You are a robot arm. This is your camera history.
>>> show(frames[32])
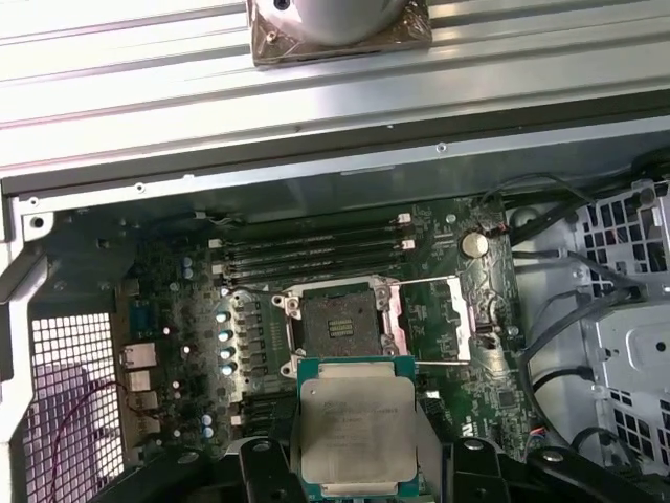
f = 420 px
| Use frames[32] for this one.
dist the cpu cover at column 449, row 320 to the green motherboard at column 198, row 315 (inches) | 7.9 |
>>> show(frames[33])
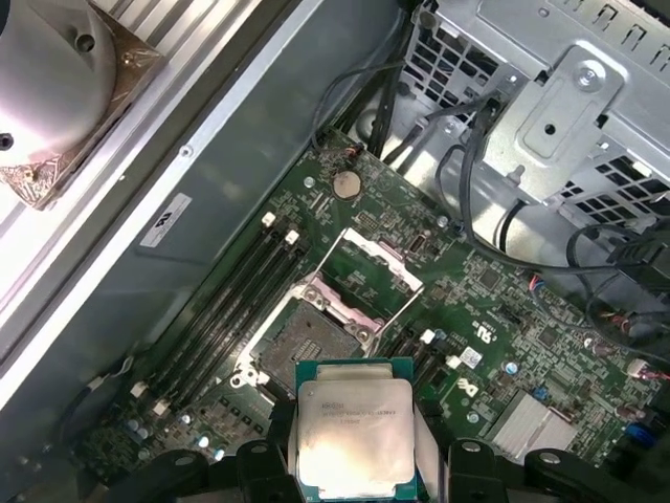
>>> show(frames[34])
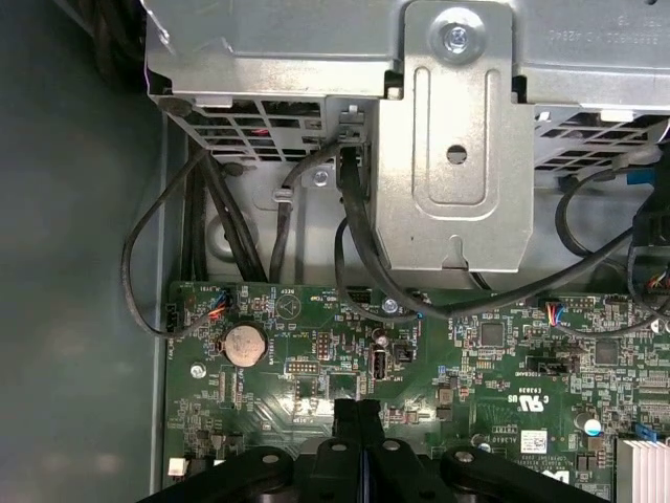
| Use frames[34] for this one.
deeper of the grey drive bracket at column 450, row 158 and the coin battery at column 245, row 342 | coin battery |
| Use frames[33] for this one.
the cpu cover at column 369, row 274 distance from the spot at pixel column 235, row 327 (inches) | 4.1 |
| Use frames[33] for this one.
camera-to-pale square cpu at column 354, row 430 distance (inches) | 6.0 |
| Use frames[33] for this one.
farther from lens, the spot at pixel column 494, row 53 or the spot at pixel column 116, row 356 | spot at pixel column 116, row 356 |
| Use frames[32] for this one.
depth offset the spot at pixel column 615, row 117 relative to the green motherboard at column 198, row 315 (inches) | -5.8 |
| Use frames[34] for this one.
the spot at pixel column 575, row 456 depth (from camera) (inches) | 8.1 |
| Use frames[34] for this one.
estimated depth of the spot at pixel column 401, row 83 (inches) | 5.1 |
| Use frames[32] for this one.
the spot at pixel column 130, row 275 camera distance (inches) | 12.3 |
